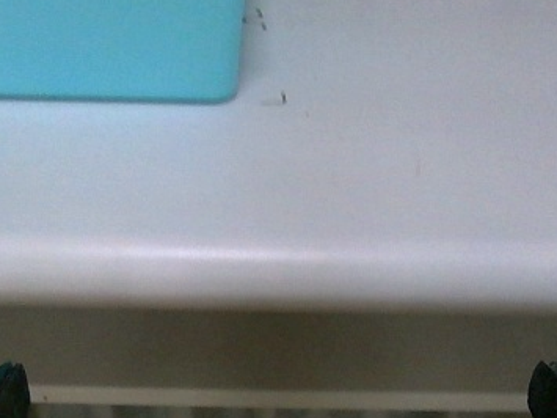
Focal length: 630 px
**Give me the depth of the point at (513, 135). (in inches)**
around 13.3in

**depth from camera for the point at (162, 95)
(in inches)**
around 13.2in

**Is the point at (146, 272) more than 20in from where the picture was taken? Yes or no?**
no

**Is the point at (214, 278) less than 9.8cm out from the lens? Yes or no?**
no

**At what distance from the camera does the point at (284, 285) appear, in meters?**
around 0.238m

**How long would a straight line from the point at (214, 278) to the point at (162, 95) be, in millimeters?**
around 141mm

